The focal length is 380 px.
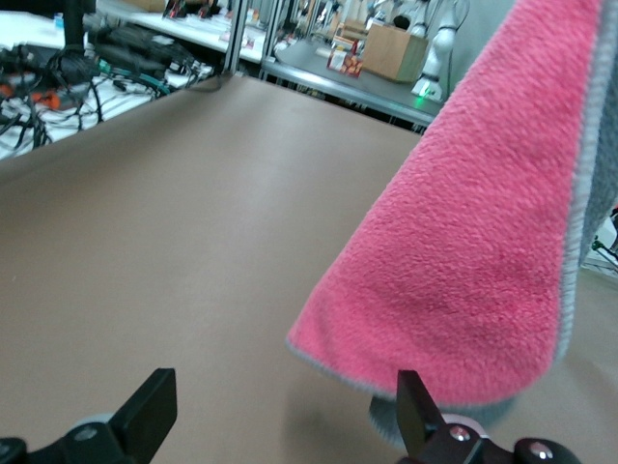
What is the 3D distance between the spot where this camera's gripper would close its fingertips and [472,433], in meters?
0.083

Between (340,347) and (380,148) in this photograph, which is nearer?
(340,347)

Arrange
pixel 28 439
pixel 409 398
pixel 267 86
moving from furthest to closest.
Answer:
1. pixel 267 86
2. pixel 28 439
3. pixel 409 398

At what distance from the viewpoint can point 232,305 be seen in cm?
40.3

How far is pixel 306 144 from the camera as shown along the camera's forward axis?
933 millimetres

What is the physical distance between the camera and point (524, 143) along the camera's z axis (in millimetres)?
177

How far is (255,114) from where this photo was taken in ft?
3.335

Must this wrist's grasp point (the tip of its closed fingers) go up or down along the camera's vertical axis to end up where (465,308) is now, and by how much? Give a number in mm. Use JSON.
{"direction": "up", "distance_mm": 23}

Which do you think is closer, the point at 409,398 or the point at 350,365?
the point at 409,398

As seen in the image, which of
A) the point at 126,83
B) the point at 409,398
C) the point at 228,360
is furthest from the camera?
the point at 126,83

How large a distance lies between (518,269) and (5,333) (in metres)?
0.379

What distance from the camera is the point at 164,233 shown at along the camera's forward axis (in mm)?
473

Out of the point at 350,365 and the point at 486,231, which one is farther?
the point at 350,365

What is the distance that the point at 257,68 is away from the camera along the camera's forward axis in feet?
6.021

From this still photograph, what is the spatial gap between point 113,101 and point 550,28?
0.845 meters

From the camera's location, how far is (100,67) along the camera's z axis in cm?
88.8

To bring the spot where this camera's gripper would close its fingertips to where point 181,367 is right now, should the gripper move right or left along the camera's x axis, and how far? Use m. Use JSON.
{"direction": "left", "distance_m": 0.104}

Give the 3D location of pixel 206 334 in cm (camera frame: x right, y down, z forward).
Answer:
(-10.3, 9.6, 36.2)

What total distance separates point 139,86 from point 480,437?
40.55 inches

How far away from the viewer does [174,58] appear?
1124 millimetres

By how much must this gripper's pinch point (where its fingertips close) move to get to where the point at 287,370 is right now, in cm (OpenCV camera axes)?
(-1.3, 6.6, 19.1)

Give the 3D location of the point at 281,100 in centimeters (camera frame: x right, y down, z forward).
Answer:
(-10.1, -45.1, 124.1)

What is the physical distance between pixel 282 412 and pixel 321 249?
0.267 m

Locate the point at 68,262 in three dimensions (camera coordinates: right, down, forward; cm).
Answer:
(-25.3, 2.7, 38.5)

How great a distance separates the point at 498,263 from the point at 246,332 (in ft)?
0.861

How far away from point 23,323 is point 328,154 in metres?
0.721

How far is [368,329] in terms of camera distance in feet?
0.751
